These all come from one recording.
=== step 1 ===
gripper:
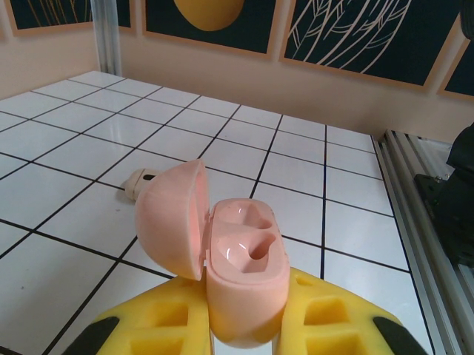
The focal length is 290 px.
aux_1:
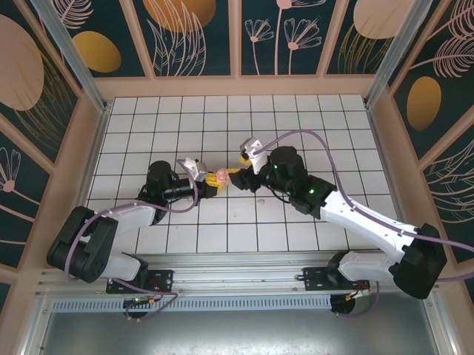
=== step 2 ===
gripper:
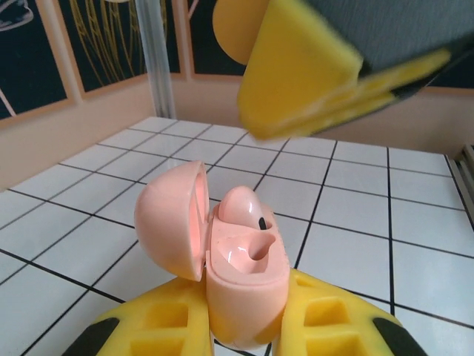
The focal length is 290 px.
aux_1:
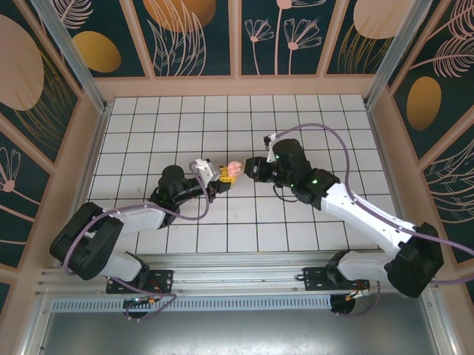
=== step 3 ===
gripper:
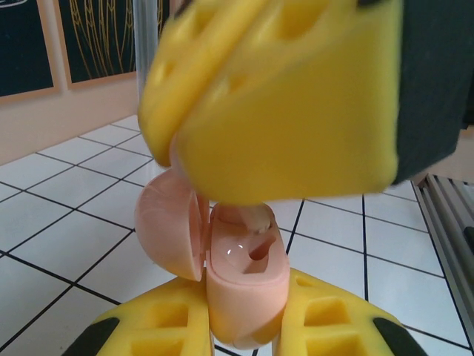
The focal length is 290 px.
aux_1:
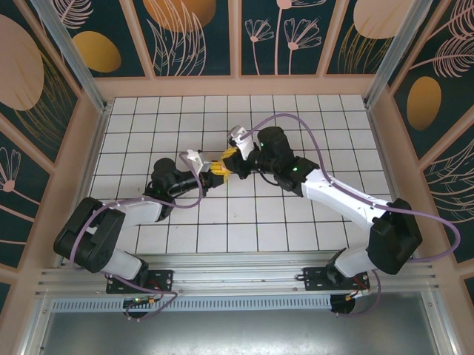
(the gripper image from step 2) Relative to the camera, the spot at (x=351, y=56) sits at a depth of 74 mm.
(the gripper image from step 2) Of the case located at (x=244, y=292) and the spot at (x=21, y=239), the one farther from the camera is the spot at (x=21, y=239).
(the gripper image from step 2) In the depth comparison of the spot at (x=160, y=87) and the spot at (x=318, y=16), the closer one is the spot at (x=318, y=16).
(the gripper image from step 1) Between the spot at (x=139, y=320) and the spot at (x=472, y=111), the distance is 797 mm.
